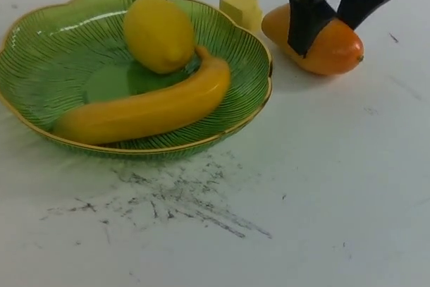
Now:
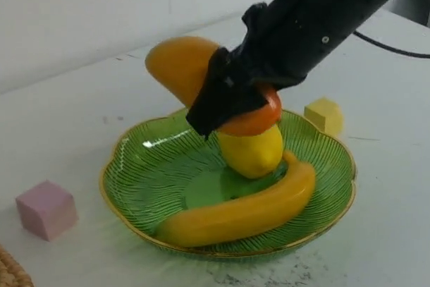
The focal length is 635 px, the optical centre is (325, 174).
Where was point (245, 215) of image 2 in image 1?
[151, 110]
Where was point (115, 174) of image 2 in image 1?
[7, 65]
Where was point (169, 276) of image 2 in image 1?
[69, 174]
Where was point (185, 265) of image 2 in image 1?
[87, 163]
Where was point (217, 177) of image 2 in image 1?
[122, 71]
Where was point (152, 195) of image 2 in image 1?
[49, 89]
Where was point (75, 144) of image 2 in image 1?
out of view
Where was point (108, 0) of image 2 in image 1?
out of view
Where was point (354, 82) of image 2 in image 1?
out of view
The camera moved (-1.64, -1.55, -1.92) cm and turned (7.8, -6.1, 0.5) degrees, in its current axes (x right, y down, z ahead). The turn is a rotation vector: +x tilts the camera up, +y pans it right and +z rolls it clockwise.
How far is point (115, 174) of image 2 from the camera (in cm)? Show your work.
In image 1: (7, 65)
Lens distortion: small
Without the rotation = (7, 65) rotated by (-7.8, 6.1, -0.5) degrees = (91, 158)
Shift in x = 91 - 115 = -24 px
Pixels from centre = 91 - 325 = -234 px
Depth = (focal length · move right - pixels from centre · move ahead) / shift = (635 · (-1.64) - (-234) · (-1.92)) / (-24) = (-1041.4 - 449.28) / (-24) = -1490.68 / (-24) = 62.1 cm
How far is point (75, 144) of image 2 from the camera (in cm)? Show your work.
In image 1: out of view, so can't triangulate
Estimated depth ≈ 71.9 cm
